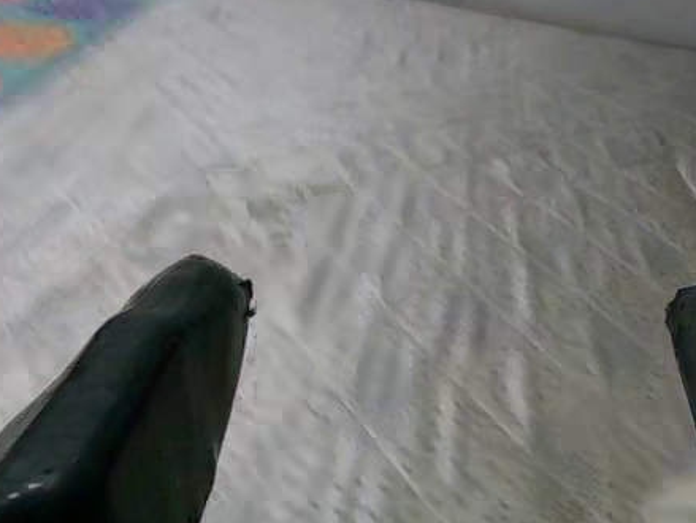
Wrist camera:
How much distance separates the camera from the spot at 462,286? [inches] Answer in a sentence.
The spot at 462,286 appears at a camera distance of 24.9 inches.
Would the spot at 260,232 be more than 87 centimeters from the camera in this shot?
no
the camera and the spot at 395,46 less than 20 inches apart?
no
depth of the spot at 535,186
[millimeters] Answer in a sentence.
The z-distance from the camera to the spot at 535,186 is 795 millimeters.
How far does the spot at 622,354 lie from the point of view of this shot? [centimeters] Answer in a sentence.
The spot at 622,354 sits 57.9 centimeters from the camera.
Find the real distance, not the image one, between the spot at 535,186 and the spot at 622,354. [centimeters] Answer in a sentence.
The actual distance between the spot at 535,186 and the spot at 622,354 is close to 28.3 centimeters.
